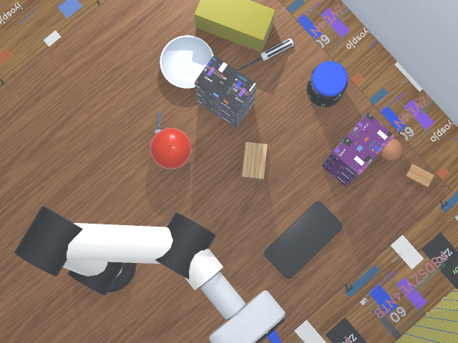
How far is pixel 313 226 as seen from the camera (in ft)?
5.47

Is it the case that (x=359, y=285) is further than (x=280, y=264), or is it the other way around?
(x=359, y=285)

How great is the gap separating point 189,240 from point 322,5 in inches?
49.90

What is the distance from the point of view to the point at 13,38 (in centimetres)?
245.9

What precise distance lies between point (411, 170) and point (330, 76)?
0.827 ft

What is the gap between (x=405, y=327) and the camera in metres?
2.35

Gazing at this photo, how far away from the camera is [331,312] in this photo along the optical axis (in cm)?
235.2

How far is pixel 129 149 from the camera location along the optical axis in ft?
5.57

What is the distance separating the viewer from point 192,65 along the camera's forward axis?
5.628 ft

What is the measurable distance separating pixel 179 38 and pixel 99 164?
297mm

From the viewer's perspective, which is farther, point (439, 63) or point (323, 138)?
point (439, 63)

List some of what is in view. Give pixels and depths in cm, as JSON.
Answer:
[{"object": "ball", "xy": [392, 150], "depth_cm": 165.3}]

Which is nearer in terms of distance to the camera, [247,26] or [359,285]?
[247,26]

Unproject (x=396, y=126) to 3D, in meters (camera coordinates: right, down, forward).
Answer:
(0.474, -0.128, 2.422)

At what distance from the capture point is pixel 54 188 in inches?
66.42

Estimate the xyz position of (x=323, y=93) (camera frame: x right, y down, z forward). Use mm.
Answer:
(177, -147, 1609)

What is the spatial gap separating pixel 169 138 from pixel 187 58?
0.19 m

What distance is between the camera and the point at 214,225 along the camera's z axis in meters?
1.68
